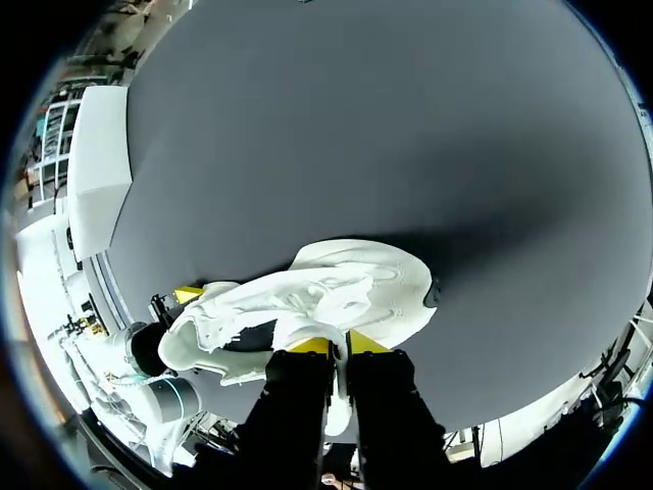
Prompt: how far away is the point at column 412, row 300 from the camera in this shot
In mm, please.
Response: 136

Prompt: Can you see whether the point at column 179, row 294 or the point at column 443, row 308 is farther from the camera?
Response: point at column 179, row 294

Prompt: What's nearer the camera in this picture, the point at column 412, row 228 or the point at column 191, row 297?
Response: point at column 412, row 228

